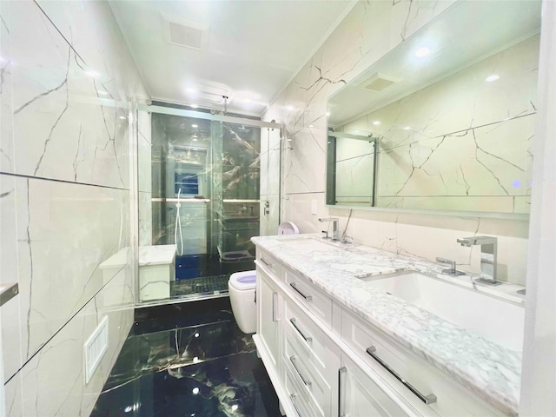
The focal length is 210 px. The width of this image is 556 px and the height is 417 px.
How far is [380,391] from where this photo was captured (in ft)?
1.62

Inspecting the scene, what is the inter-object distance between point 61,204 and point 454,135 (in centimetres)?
156

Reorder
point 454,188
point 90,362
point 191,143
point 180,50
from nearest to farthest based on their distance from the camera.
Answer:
point 454,188
point 90,362
point 180,50
point 191,143

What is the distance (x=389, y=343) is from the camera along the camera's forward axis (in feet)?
1.56

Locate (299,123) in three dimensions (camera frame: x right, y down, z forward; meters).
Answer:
(0.20, -0.82, 2.01)

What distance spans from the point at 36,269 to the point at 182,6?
1.65 metres

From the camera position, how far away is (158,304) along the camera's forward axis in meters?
1.97

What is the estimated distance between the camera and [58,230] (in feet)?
2.58

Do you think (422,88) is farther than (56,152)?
Yes

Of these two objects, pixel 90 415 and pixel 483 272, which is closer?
pixel 483 272

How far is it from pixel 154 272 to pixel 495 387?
7.41 ft

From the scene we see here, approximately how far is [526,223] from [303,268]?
2.42 ft

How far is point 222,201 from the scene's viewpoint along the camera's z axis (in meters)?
2.96

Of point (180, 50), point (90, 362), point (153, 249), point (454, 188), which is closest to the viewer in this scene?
point (454, 188)

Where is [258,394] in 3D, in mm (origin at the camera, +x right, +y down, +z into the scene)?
(-114, 1084, 1216)

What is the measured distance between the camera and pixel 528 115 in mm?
648

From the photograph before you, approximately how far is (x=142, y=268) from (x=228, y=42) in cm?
208

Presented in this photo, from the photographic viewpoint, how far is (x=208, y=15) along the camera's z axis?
141 cm

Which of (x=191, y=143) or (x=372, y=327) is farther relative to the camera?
(x=191, y=143)

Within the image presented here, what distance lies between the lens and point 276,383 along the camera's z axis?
1.08 m

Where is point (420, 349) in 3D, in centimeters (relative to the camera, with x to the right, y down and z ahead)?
(26, 26, 39)

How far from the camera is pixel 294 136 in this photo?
213cm

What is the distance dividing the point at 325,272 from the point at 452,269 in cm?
47
